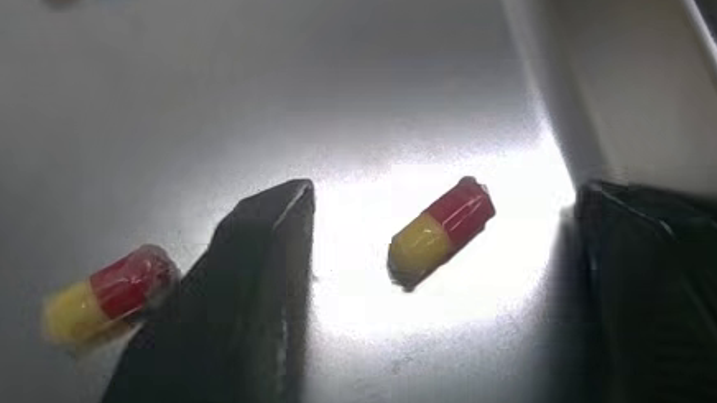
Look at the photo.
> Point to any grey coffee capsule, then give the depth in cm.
I don't see any grey coffee capsule in this image.
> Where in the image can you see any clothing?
I don't see any clothing in this image.
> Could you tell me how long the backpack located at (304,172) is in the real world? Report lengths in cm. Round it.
I'd need a view that shows the backpack, and this one doesn't.
